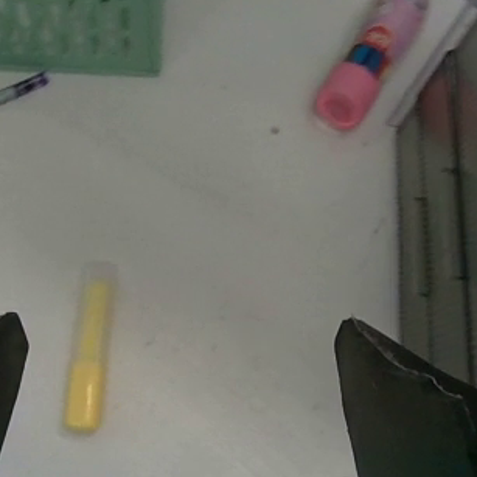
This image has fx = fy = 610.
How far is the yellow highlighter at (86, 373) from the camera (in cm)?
42.8
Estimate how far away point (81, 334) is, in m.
0.420
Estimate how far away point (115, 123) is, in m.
0.481
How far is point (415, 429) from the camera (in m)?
0.094
